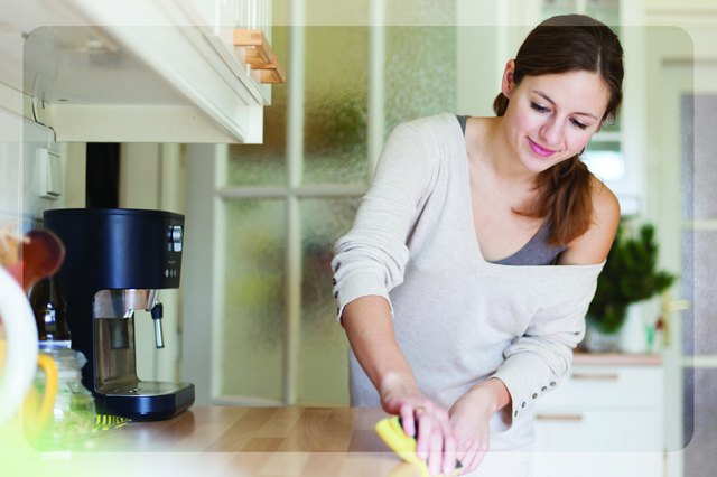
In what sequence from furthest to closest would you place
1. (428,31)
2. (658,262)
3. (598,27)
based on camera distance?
(658,262)
(428,31)
(598,27)

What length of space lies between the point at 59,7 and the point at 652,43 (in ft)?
8.68

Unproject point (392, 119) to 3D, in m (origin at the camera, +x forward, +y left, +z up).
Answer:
(2.09, -0.08, 0.28)

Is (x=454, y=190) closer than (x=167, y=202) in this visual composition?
Yes

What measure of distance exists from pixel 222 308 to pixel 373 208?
1179mm

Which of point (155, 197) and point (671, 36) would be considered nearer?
point (155, 197)

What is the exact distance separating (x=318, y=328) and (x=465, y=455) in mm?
1246

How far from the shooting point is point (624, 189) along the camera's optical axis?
254 cm

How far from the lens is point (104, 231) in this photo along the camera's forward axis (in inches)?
44.8

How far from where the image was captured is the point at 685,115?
303cm

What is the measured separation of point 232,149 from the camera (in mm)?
2174

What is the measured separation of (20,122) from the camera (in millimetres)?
1169

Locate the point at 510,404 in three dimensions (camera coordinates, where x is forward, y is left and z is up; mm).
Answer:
(1125, -195, -214)

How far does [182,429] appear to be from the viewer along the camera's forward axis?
44.6 inches

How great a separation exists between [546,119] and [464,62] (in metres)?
1.00

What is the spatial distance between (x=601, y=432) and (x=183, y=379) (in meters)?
1.11

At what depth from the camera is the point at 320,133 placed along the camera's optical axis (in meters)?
2.13

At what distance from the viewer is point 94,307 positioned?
3.79ft

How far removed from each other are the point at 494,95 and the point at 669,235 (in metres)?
1.21

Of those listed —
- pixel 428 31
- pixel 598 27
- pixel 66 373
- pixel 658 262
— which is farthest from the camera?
pixel 658 262

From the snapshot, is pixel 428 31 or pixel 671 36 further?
pixel 671 36

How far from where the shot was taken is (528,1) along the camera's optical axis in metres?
2.46

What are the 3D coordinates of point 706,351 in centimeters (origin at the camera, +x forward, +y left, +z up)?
(286, -114, -37)
